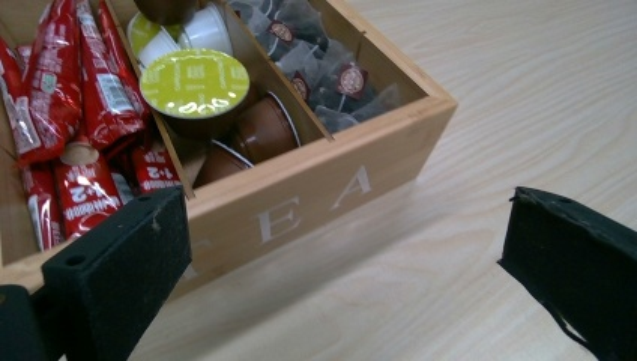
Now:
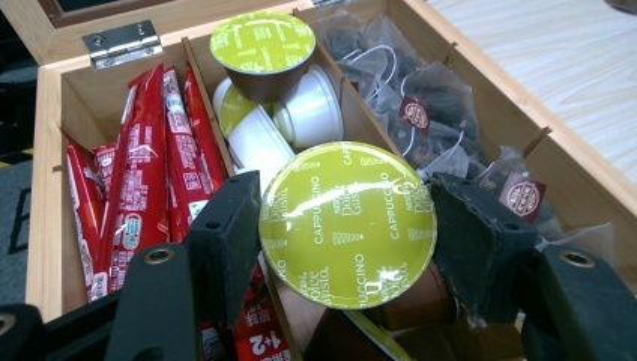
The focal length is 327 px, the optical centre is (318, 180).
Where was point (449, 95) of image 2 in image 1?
[307, 19]
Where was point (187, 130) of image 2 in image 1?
[98, 37]
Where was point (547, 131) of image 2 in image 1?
[363, 33]
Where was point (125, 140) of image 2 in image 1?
[42, 32]
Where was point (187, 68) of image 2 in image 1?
[100, 1]
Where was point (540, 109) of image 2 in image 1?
[362, 22]
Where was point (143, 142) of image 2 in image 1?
[58, 34]
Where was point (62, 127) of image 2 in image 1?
out of view
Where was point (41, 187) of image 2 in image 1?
out of view
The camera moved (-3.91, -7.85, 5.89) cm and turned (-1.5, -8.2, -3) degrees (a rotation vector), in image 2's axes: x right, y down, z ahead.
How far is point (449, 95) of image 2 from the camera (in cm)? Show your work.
In image 1: (307, 19)
Lens distortion: small
With the camera's turn undone = (307, 19) rotated by (1.5, 8.2, 3) degrees = (363, 8)
Shift in y = 8 - 95 = -87 px
Pixels from centre = 8 - 180 = -172 px
Depth = (focal length * move down - pixels from centre * move ahead) / shift = (327 * (-7.85) - (-172) * 5.89) / (-87) = (-2566.95 - (-1013.08)) / (-87) = -1553.87 / (-87) = 17.9 cm
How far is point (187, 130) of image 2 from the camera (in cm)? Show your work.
In image 1: (98, 37)
Lens distortion: small
With the camera's turn undone = (98, 37) rotated by (1.5, 8.2, 3) degrees = (166, 29)
Shift in y = 29 - 130 = -101 px
Pixels from centre = 29 - 180 = -151 px
Depth = (focal length * move down - pixels from centre * move ahead) / shift = (327 * (-7.85) - (-151) * 5.89) / (-101) = (-2566.95 - (-889.39)) / (-101) = -1677.56 / (-101) = 16.6 cm
